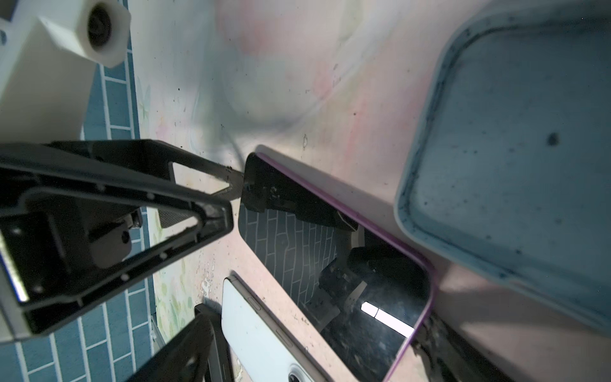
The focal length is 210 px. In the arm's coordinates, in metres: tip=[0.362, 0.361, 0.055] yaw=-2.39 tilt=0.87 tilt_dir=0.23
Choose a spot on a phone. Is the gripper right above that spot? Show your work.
Phone: pixel (272, 358)
Going straight down, the gripper lands at: (347, 297)
Gap right in the image ≈ -0.073 m
Gap up in the image ≈ -0.075 m
Image right, in the arm's axes = (cos(yaw), sin(yaw)) = (cos(-2.39), sin(-2.39)) = (-0.731, -0.683)
Image up, in the arm's axes = (-sin(yaw), cos(yaw)) = (0.683, -0.731)
Move = gap right * image right + gap up * image up = -0.073 * (-0.731, -0.683) + (-0.075) * (0.683, -0.731) = (0.002, 0.105) m
Target = tip + move = (0.362, 0.361) + (0.002, 0.105) = (0.364, 0.466) m
Distance to move = sqrt(0.002^2 + 0.105^2) = 0.105 m
Lined up (within 0.02 m)? 0.105 >= 0.02, so no
